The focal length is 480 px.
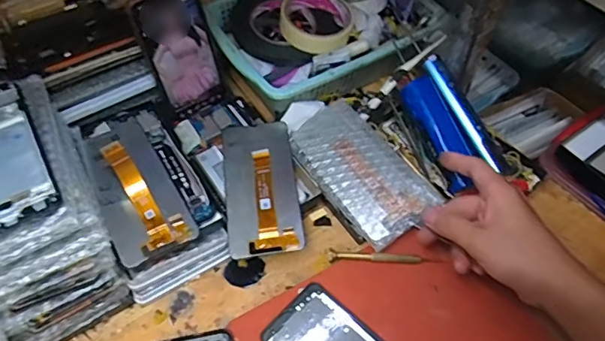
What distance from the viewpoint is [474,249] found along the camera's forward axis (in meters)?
0.395

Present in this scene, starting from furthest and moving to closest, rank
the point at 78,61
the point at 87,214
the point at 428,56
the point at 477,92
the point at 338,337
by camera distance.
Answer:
the point at 477,92 → the point at 428,56 → the point at 78,61 → the point at 338,337 → the point at 87,214

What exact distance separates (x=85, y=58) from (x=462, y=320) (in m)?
0.437

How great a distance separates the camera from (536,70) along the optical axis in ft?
2.613

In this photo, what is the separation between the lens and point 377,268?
465 millimetres

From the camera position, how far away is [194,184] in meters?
0.473

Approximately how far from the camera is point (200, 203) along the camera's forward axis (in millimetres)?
463

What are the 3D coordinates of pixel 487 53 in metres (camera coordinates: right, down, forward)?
(0.307, -0.194, 0.795)

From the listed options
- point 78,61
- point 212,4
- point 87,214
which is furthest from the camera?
point 212,4

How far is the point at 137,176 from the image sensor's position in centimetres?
44.1

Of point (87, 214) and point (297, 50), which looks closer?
point (87, 214)

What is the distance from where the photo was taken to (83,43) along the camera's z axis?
462 millimetres

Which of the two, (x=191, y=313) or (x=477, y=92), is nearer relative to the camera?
(x=191, y=313)

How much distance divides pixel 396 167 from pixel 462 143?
3.02 inches

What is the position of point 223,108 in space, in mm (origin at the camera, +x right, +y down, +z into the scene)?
(-91, -71, 551)

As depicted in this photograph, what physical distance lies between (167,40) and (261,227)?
22.4 centimetres

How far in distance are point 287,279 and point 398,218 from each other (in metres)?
0.126

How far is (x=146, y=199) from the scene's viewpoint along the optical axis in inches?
17.44

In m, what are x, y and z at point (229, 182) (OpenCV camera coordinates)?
(-0.074, 0.012, 0.487)

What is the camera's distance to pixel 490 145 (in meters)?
0.526

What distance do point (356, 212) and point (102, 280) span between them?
0.243 meters
